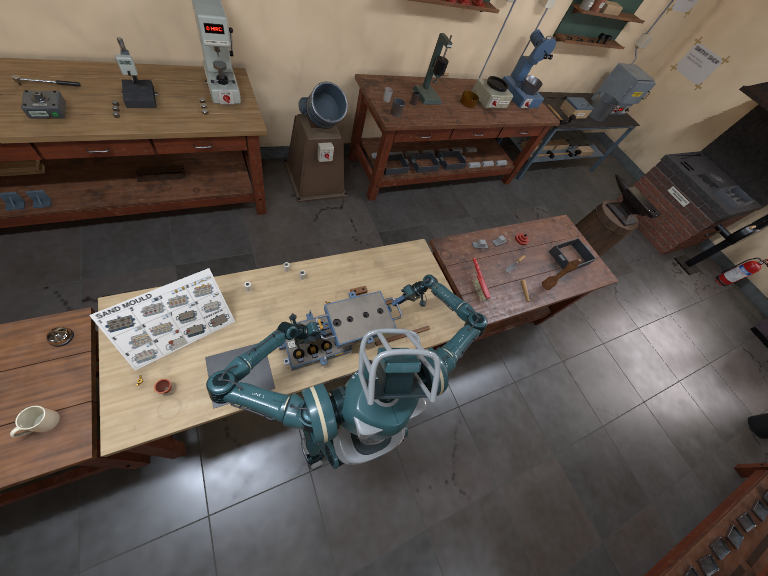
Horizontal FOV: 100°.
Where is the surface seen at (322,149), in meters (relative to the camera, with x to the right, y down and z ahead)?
(-0.511, -1.151, 2.675)

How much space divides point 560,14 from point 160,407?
4.435 metres

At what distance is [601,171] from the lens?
4.702 metres

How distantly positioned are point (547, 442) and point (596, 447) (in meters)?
0.434

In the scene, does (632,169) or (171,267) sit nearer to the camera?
(171,267)

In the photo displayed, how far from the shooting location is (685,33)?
12.886 feet

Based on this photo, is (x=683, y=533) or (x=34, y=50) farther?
(x=683, y=533)

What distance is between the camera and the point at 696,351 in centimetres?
330.9

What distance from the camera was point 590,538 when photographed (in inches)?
85.63

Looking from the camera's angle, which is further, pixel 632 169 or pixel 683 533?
pixel 632 169

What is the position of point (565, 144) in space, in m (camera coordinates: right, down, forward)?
(2.354, -1.861, 4.174)

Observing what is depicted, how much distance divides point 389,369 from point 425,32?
3096mm

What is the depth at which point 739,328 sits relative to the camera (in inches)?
144.03

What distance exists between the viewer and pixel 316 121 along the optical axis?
8.182 ft

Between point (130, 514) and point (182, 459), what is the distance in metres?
0.312

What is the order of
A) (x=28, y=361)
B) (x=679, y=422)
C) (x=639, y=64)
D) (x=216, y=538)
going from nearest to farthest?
(x=28, y=361)
(x=216, y=538)
(x=679, y=422)
(x=639, y=64)

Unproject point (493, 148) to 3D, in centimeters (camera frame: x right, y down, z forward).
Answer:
(131.0, -166.9, 385.2)

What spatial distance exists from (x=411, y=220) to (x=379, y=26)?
5.275 feet

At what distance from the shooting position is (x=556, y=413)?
2580 millimetres

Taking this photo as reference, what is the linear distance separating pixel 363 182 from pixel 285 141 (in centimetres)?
85.1

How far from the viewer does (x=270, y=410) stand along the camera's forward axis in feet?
3.310

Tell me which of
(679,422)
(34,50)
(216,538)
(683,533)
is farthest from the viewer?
(679,422)

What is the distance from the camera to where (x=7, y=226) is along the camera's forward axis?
2.134 metres
